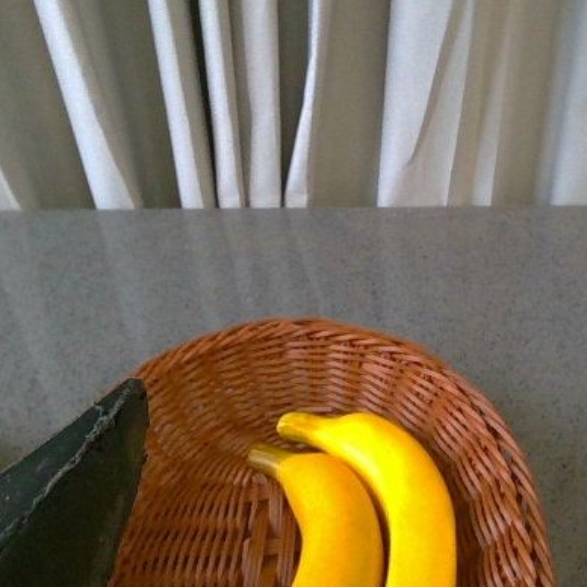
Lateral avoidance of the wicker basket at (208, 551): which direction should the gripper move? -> right
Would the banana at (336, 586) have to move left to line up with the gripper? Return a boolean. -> false
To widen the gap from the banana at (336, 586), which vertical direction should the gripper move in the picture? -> up
